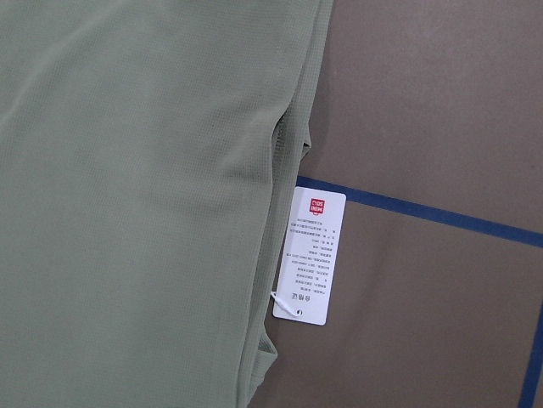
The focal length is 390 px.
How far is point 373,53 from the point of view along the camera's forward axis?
0.998 feet

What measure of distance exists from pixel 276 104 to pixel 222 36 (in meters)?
0.071

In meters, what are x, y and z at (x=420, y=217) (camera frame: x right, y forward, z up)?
(0.111, 0.294, -0.011)

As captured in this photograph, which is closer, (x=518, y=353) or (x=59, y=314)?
(x=518, y=353)

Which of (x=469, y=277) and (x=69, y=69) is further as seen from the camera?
(x=69, y=69)

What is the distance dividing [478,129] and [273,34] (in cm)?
17.3

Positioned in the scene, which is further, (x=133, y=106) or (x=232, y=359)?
(x=133, y=106)

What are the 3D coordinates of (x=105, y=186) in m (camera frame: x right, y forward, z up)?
(-0.131, 0.309, 0.013)

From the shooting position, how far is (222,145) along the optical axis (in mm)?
305

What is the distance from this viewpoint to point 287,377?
0.295 meters

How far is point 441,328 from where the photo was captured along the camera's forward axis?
0.289 m

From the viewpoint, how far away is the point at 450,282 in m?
0.291

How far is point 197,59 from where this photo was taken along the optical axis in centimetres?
31.3

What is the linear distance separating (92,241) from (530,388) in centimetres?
34.5

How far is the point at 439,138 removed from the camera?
297 millimetres

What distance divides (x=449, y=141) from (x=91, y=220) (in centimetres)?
28.3

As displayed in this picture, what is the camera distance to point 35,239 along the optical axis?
12.20 inches

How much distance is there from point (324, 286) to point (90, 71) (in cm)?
25.3

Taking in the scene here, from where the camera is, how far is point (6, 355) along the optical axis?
307 millimetres

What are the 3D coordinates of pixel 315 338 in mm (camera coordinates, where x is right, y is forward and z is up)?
(32, 295, -102)

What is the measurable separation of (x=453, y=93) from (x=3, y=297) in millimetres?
385
